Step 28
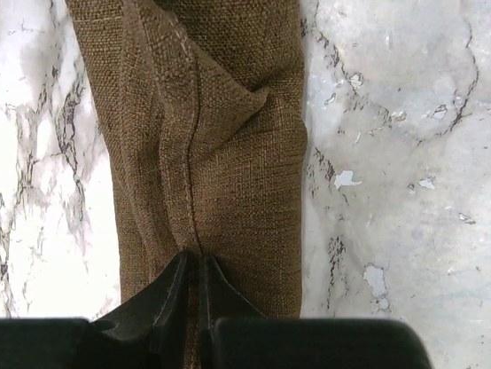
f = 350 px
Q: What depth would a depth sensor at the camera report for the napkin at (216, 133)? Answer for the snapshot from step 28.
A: 125mm
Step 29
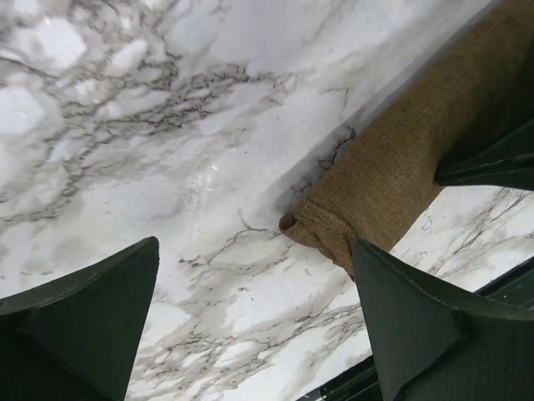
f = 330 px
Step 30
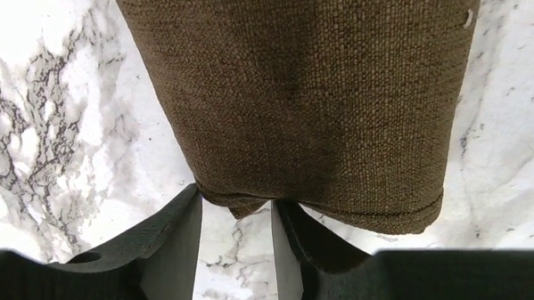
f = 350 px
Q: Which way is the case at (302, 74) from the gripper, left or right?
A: Right
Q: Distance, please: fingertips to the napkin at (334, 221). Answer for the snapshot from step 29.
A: 70mm
